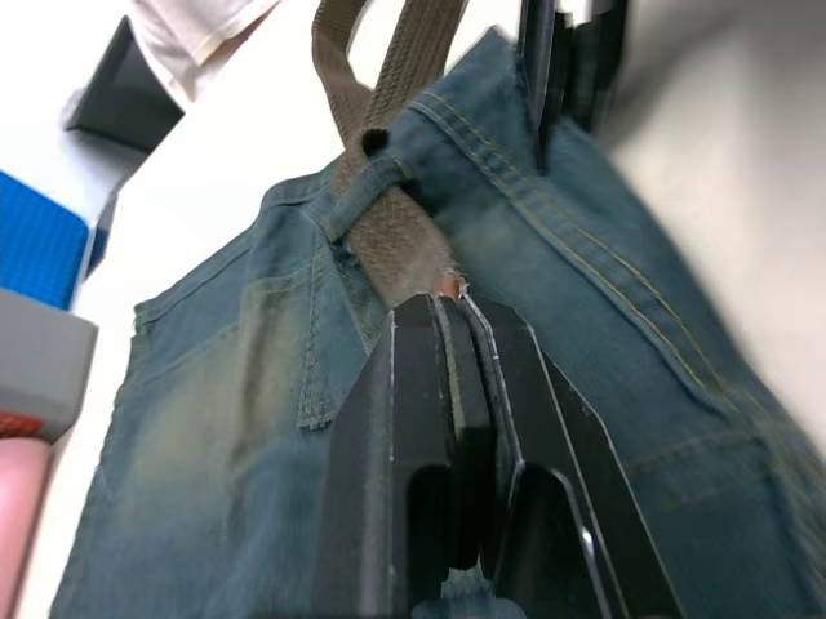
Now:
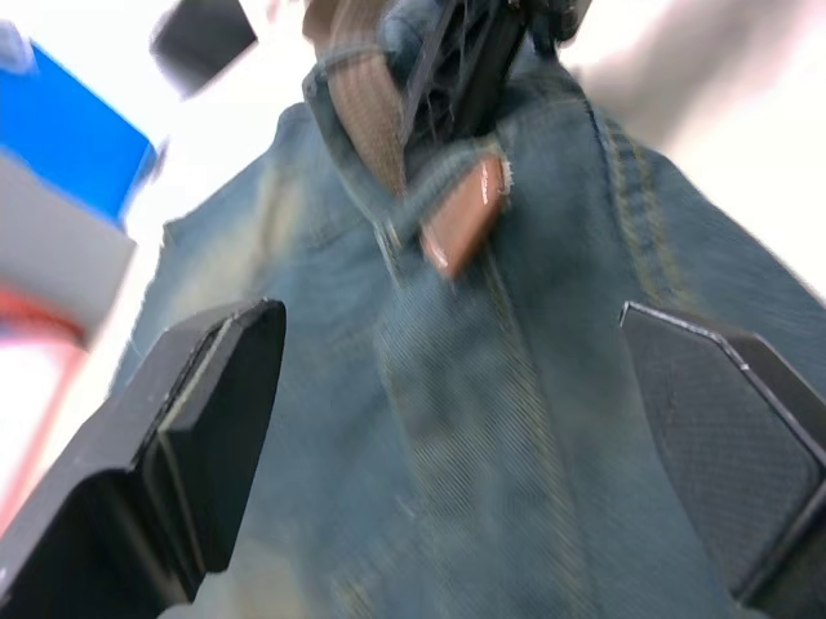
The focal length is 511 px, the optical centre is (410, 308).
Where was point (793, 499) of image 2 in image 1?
on the gripper
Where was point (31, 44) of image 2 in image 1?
out of view
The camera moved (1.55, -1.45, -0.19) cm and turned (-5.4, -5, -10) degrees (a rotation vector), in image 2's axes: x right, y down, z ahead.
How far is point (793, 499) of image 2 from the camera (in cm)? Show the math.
Match in image 1: it moves with the camera, so can't triangulate
Depth by eye ≈ 6.1 cm
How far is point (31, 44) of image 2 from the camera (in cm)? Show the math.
Match in image 1: out of view, so can't triangulate
Depth by eye ≈ 59.1 cm
